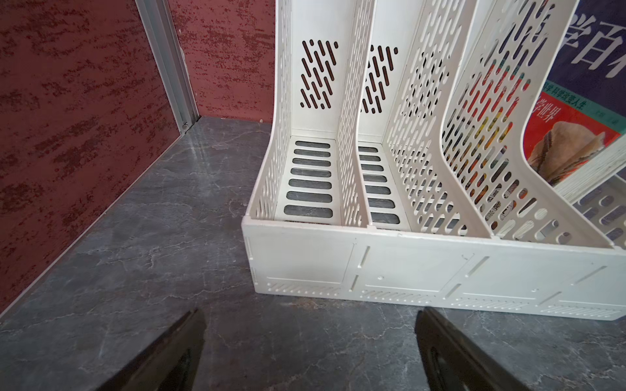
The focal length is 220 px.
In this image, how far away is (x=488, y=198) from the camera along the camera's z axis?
9.84 inches

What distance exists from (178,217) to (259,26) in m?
0.302

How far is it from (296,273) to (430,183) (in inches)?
6.13

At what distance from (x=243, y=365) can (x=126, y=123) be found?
1.161 ft

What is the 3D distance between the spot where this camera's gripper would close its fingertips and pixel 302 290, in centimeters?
9.5

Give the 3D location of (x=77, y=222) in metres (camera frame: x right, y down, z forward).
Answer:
(-0.290, 0.032, 0.272)

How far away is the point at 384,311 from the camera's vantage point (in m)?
0.192

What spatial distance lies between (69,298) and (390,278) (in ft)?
0.858

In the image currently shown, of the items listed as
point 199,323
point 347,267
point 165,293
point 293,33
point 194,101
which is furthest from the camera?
point 194,101

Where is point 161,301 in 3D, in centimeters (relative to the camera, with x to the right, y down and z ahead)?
(-12.5, 8.5, 18.5)

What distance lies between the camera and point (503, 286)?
0.551ft

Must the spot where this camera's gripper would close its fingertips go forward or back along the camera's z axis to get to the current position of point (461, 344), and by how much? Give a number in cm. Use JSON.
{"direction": "back", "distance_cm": 2.5}

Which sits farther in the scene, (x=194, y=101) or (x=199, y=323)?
(x=194, y=101)

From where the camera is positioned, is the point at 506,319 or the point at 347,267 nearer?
the point at 347,267

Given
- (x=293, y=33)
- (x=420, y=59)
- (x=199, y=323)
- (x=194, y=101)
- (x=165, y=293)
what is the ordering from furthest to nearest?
(x=194, y=101)
(x=293, y=33)
(x=420, y=59)
(x=165, y=293)
(x=199, y=323)

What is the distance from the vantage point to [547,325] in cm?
19.2

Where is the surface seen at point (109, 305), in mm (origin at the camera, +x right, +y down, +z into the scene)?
(-165, 85, 180)

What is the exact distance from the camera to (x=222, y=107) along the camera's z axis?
44.0 centimetres

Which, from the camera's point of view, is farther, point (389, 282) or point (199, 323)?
point (389, 282)

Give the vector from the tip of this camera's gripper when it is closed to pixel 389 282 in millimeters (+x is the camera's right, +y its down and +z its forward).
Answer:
(61, 14, 76)

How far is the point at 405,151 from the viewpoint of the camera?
28.0 cm

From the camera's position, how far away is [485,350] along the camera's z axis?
17.6 centimetres

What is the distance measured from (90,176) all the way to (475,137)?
1.620 ft

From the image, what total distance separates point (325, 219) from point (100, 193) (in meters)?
0.307

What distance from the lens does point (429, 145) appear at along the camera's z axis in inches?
8.97

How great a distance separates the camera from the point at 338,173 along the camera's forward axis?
0.298 m

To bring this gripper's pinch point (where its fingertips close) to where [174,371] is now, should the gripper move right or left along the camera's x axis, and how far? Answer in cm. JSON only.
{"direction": "left", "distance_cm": 4.8}
